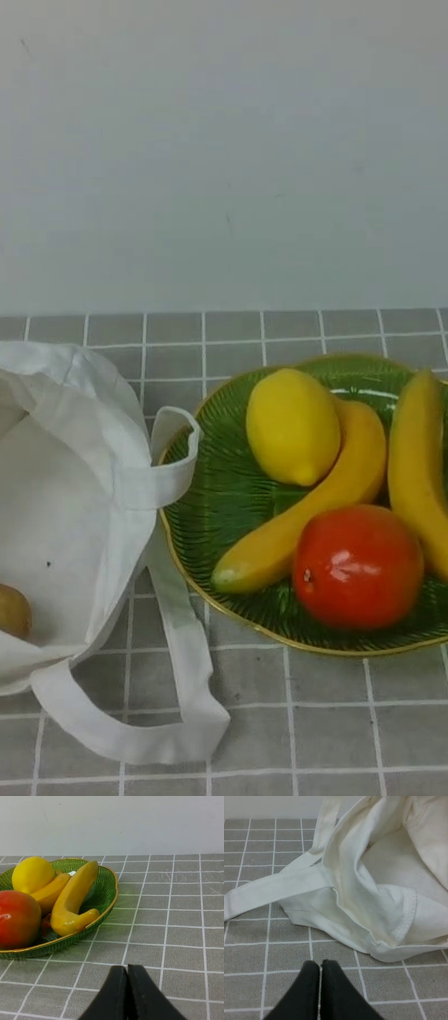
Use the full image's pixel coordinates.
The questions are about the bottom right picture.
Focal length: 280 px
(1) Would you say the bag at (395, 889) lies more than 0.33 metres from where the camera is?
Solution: no
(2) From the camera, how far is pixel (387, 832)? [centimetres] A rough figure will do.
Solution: Pixel (387, 832) sits 43 centimetres from the camera.
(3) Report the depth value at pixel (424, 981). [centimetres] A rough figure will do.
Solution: Pixel (424, 981) has a depth from the camera of 28 centimetres.
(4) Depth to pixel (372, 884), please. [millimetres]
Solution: The z-distance from the camera to pixel (372, 884) is 245 millimetres.
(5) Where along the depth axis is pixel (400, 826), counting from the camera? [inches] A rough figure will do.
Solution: Seen from the camera, pixel (400, 826) lies at a depth of 16 inches.
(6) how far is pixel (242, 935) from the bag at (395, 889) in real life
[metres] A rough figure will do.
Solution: The straight-line distance between the bag at (395, 889) and pixel (242, 935) is 0.17 metres.
